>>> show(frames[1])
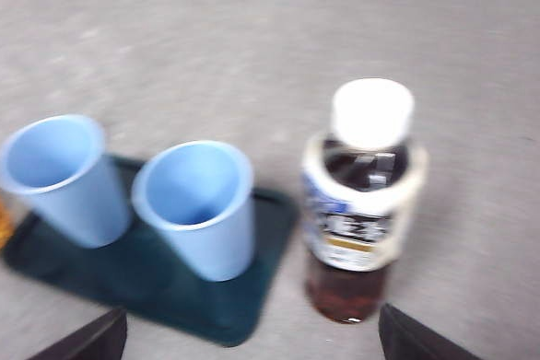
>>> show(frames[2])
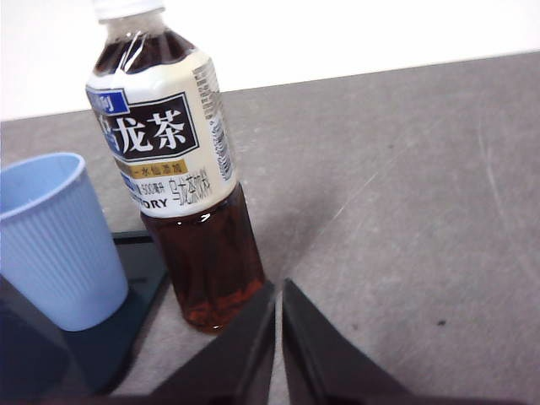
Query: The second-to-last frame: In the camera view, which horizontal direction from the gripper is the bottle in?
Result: Right.
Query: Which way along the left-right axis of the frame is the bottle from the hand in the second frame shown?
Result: Left.
